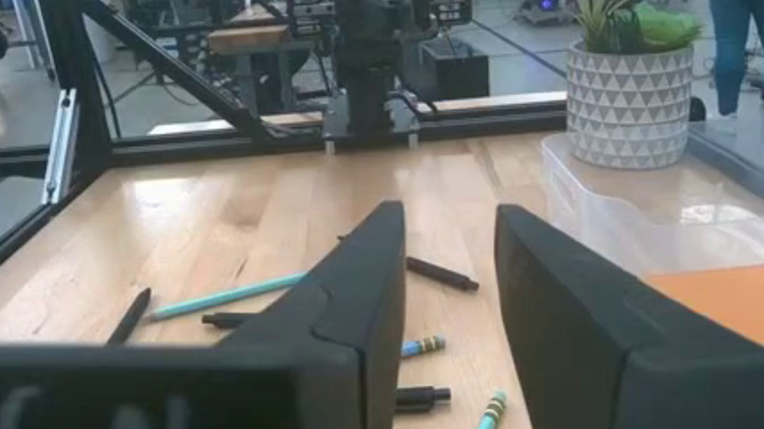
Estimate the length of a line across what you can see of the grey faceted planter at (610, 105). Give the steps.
Physical size ≈ 12.5 cm
Endpoints: (568, 103), (688, 109)
Size in pixels = sqrt((688 - 568)^2 + (109 - 103)^2) = 120 px
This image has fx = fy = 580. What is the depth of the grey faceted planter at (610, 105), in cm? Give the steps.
Distance from the camera = focal length * physical size / size in pixels = 580 * 12.5 / 120 = 60.4 cm
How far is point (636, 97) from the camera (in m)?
0.607
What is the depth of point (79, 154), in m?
0.710
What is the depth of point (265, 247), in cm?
51.8
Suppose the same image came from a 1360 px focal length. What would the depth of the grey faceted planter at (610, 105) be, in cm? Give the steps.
Distance from the camera = focal length * physical size / size in pixels = 1360 * 12.5 / 120 = 141.7 cm
